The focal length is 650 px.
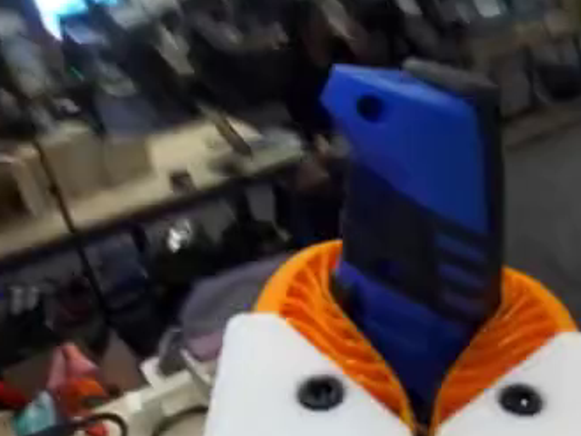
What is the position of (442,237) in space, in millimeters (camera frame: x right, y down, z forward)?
(39, 5, 161)

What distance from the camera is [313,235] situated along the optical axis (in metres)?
2.661

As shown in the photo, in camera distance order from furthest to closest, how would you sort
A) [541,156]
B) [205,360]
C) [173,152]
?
[541,156] > [173,152] > [205,360]

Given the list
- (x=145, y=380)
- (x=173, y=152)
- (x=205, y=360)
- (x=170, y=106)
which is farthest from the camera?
(x=170, y=106)

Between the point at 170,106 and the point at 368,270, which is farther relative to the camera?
the point at 170,106

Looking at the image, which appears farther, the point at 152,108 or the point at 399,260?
the point at 152,108

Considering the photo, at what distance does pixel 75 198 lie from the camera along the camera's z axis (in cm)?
246.4

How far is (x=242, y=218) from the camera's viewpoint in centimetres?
289.4

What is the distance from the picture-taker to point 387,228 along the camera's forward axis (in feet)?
0.544

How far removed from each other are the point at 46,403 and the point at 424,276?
3.675 ft

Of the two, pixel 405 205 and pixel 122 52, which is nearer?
pixel 405 205

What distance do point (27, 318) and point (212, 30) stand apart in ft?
12.808

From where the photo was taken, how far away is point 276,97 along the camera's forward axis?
16.556 feet

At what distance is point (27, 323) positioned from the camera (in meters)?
2.520

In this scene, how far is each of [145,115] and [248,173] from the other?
382.8 centimetres

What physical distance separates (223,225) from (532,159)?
7.811 ft

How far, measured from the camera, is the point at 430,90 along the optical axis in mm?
160

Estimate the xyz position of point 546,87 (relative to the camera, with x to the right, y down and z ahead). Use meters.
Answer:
(2.067, -1.069, 4.986)

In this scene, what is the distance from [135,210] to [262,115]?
2.906 m

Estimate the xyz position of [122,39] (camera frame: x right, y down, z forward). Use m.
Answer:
(-1.483, -1.618, 6.206)

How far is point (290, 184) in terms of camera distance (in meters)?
2.601

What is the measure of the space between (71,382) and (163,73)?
557.1cm

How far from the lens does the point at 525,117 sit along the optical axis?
482.6 centimetres
